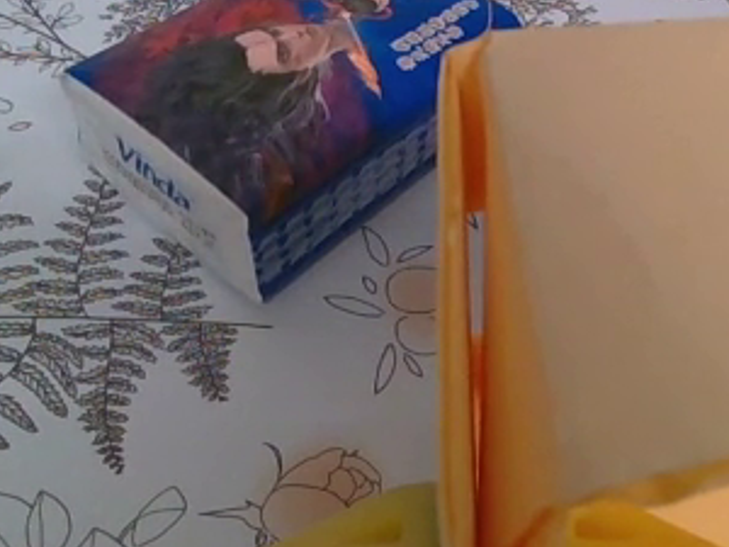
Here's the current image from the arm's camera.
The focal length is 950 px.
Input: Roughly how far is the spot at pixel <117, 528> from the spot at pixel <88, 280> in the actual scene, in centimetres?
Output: I get 4.8cm.
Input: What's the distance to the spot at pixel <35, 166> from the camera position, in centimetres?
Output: Maybe 19.6cm.
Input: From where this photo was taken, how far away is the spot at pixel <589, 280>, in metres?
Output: It's 0.056m away.
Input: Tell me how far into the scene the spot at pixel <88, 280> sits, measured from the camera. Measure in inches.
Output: Estimated at 7.1in.
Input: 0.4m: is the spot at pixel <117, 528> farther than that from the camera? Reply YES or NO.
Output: NO
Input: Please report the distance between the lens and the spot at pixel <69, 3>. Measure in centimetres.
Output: Maybe 22.7cm.
